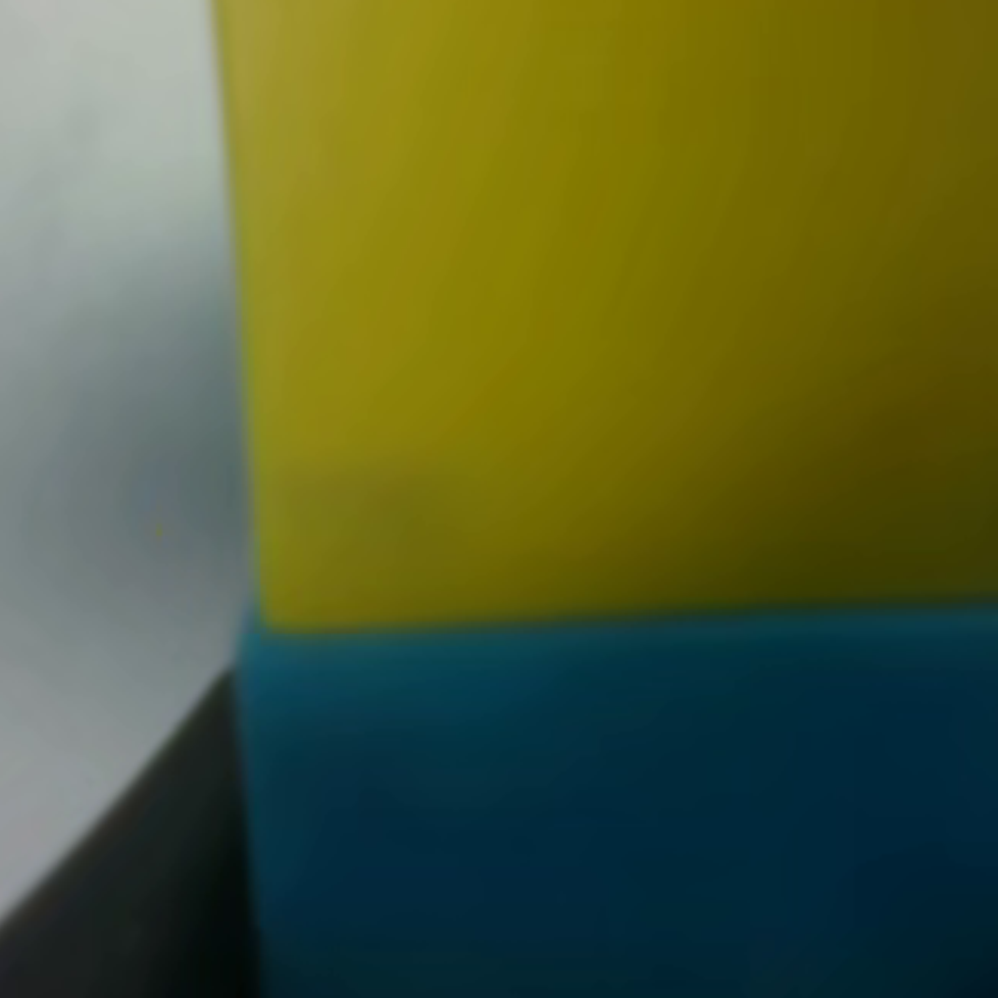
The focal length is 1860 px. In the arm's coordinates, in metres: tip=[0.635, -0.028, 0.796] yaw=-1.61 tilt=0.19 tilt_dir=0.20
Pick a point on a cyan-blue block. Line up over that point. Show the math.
Cyan-blue block: at (678, 812)
Where the gripper would land: (599, 757)
Gap right in the image ≈ 0.004 m
Gap up in the image ≈ 0.007 m (as if seen from straight overhead; perspective puts the point's pixel below the landing spot)
Image right, in the arm's axes = (cos(yaw), sin(yaw)) = (cos(-1.61), sin(-1.61)) = (-0.039, -0.999)
Image up, in the arm's axes = (-sin(yaw), cos(yaw)) = (0.999, -0.039)
Move = gap right × image right + gap up × image up = 0.004 × (-0.039, -0.999) + 0.007 × (0.999, -0.039) = (0.007, -0.004) m
Target = tip + move = (0.635, -0.028) + (0.007, -0.004) = (0.642, -0.032) m
Distance to move = √(0.007² + (-0.004)²) = 0.008 m
Lined up before the move (within 0.02 m)? 0.008 < 0.02, so yes
